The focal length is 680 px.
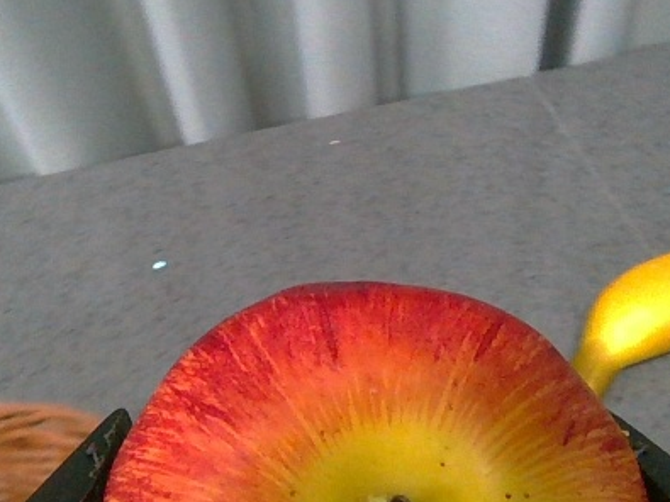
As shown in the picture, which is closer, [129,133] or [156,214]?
[156,214]

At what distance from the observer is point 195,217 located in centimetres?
39.4

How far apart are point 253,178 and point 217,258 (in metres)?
0.069

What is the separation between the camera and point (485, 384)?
0.251ft

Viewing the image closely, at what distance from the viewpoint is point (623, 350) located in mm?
286

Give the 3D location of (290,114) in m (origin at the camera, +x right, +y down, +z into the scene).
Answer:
(-0.031, -0.094, 0.471)

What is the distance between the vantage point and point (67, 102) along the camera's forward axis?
0.409m

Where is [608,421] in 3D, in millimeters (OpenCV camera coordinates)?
(31, 20, 80)

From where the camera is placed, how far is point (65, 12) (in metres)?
0.384

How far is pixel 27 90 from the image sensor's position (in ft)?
1.282

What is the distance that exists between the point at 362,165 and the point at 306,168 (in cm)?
3.4

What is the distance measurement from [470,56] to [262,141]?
0.151 metres

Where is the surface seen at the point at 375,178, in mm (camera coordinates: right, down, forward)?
(24, -42, 407)

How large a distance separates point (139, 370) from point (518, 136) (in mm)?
263

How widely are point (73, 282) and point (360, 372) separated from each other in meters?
0.323

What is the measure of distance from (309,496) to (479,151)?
1.207 ft

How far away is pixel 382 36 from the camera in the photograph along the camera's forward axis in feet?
1.450

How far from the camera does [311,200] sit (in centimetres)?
39.8

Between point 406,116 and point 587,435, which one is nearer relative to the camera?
point 587,435

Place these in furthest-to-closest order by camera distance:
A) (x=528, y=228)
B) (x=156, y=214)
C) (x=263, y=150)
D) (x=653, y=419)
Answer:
(x=263, y=150) > (x=156, y=214) > (x=528, y=228) > (x=653, y=419)

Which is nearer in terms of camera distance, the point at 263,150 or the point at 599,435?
the point at 599,435

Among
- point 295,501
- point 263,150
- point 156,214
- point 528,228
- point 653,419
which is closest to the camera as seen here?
point 295,501

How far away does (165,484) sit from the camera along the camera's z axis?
0.070 meters
